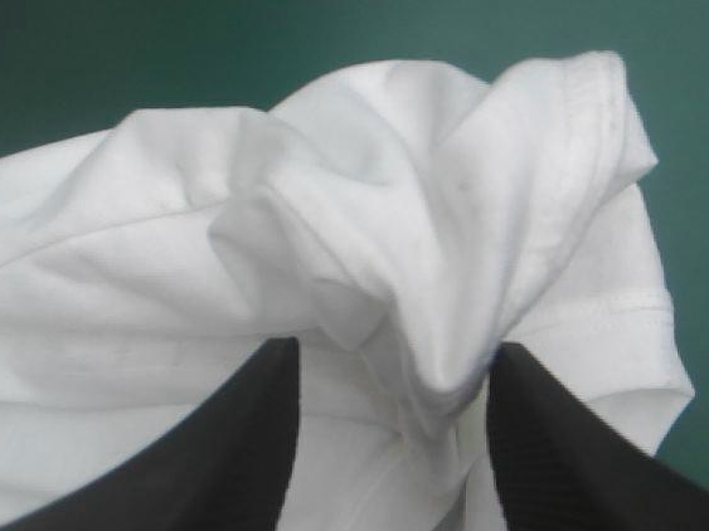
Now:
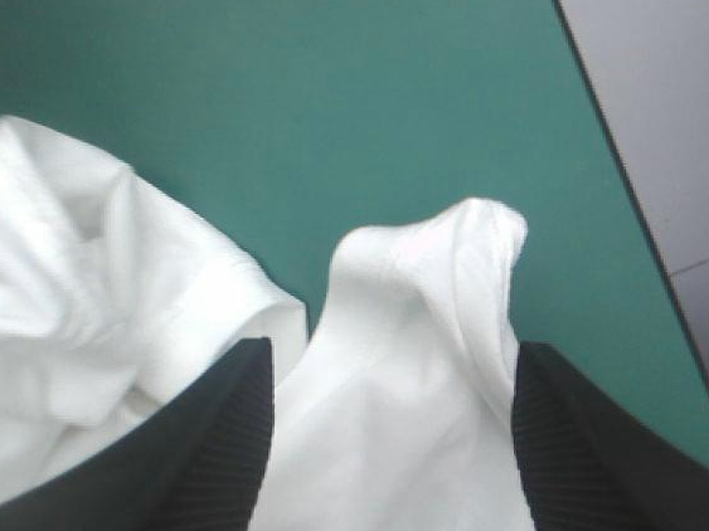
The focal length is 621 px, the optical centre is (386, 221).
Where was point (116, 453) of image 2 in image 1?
on the gripper
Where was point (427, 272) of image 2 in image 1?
out of view
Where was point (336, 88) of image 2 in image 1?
out of view
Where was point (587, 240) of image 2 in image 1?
out of view
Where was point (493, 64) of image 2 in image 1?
out of view
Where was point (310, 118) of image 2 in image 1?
out of view
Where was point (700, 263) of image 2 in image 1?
out of view
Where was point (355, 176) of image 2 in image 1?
out of view
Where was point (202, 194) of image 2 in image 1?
out of view
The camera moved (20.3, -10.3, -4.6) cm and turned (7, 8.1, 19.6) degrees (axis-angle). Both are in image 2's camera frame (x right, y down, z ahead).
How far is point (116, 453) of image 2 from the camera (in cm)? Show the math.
In image 1: it moves with the camera, so can't triangulate
Estimated depth ≈ 7.9 cm
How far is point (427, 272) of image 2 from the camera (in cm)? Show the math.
In image 1: out of view, so can't triangulate
Estimated depth ≈ 22.0 cm
